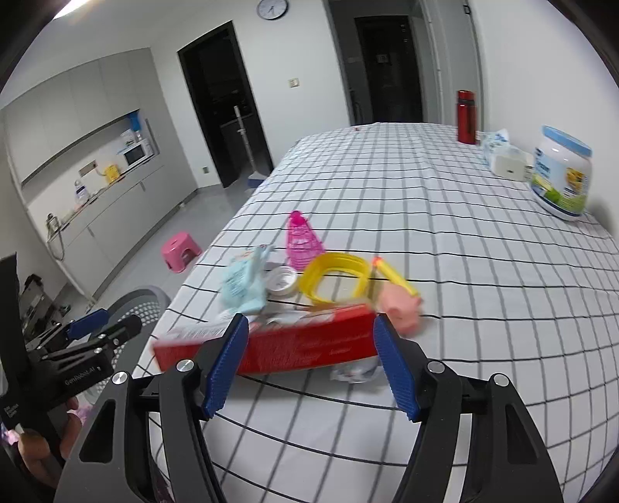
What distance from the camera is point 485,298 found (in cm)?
20.5

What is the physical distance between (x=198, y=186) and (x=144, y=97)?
1556 millimetres

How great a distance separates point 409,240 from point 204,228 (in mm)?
2180

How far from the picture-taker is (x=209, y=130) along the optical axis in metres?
2.379

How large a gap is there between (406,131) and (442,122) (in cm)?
173.8

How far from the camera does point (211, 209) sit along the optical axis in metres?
2.422

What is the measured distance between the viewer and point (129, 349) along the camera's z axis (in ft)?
1.331

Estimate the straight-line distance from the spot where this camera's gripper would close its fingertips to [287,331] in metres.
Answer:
0.045

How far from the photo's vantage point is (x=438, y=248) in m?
0.276

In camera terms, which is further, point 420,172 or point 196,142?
point 196,142

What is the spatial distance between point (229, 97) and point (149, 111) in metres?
1.047

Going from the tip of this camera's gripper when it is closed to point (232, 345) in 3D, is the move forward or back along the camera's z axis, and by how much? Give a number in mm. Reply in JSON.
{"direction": "back", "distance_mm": 36}

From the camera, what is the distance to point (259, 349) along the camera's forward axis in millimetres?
171

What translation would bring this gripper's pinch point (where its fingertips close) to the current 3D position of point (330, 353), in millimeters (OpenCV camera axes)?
(13, 29, 37)

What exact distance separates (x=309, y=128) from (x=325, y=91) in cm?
42.5

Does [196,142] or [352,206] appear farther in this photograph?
[196,142]

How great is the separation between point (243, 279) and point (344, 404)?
0.162 metres

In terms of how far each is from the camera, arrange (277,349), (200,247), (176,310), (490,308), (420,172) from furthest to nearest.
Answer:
1. (200,247)
2. (420,172)
3. (176,310)
4. (490,308)
5. (277,349)

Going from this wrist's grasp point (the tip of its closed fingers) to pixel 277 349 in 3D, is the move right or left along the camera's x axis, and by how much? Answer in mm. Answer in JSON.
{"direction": "left", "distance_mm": 26}

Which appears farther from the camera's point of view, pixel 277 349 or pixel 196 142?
pixel 196 142

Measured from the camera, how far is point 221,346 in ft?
0.286

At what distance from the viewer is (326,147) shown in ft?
2.312

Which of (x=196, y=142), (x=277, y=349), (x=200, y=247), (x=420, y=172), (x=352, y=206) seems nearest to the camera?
(x=277, y=349)

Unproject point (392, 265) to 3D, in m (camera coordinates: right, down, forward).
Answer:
(0.097, 0.001, 0.272)

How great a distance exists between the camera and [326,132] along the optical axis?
896mm

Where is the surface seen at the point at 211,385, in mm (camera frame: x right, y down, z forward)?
(-34, 41, 68)

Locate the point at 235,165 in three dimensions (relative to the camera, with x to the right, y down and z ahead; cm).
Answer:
(-103.9, -135.5, 296.6)
